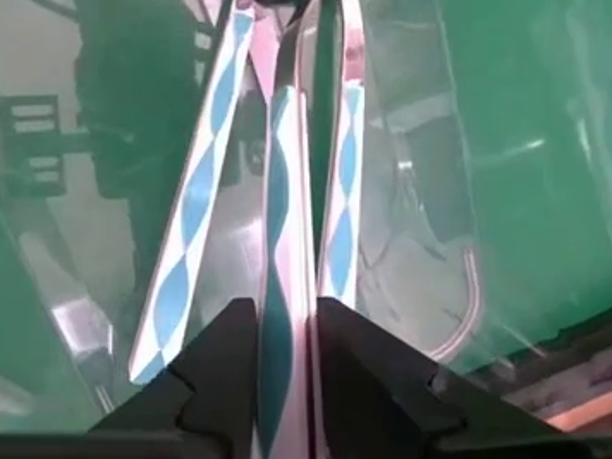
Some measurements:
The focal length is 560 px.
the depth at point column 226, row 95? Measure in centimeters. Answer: It's about 16.0cm away.
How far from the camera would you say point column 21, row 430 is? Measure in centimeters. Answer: Roughly 18.3cm.
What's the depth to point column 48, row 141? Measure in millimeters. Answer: Maybe 153mm.
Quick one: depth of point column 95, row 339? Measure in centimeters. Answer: The depth is 17.7cm.
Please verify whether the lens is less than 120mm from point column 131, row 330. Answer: No.
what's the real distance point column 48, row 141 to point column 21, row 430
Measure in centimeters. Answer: Best guess: 10.3cm.
